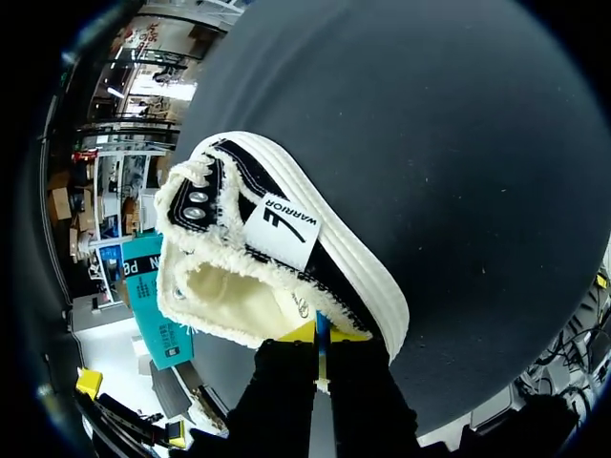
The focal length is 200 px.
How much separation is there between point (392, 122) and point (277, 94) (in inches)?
4.92

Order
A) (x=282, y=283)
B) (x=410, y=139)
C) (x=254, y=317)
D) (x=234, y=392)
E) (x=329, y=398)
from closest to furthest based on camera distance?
(x=282, y=283) → (x=410, y=139) → (x=254, y=317) → (x=329, y=398) → (x=234, y=392)

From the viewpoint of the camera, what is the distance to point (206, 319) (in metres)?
0.105

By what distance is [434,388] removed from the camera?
0.330 ft

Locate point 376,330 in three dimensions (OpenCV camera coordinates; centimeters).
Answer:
(2.6, 4.0, 8.2)

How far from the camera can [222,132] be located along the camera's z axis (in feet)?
0.730

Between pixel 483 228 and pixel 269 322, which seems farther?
pixel 269 322

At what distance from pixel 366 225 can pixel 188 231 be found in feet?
0.328

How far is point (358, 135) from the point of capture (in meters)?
0.118

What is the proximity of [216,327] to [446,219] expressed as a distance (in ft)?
0.491

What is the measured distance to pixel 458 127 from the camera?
8.0 cm

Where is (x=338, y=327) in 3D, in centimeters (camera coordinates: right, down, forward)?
(0.9, 3.8, 8.3)

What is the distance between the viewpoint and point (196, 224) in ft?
0.248

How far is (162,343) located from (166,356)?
0.267ft

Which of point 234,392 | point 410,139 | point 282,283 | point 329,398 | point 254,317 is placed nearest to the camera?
point 282,283

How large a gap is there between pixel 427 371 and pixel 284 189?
0.158 metres

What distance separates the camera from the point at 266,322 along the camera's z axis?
0.122 meters

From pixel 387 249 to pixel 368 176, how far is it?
4.7 centimetres

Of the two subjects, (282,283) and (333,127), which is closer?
(282,283)

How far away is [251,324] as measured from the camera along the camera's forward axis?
117 mm

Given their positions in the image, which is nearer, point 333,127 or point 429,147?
point 429,147

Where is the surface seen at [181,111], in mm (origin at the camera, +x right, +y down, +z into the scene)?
(-2667, -2569, 2597)

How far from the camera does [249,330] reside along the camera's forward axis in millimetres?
114
